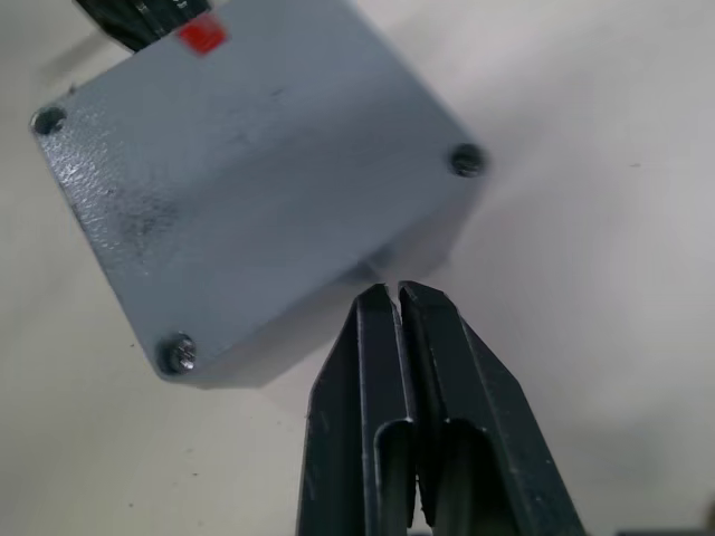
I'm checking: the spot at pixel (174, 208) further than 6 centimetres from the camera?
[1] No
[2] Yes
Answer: [2] Yes
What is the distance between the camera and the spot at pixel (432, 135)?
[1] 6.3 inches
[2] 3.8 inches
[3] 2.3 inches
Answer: [2] 3.8 inches
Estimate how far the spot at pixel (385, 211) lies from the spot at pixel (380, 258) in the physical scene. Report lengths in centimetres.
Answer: 1.1 centimetres
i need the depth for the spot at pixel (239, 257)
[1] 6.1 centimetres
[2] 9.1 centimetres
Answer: [2] 9.1 centimetres
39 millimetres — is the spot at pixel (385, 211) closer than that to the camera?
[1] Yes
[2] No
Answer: [2] No
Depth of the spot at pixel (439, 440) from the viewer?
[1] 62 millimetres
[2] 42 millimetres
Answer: [1] 62 millimetres
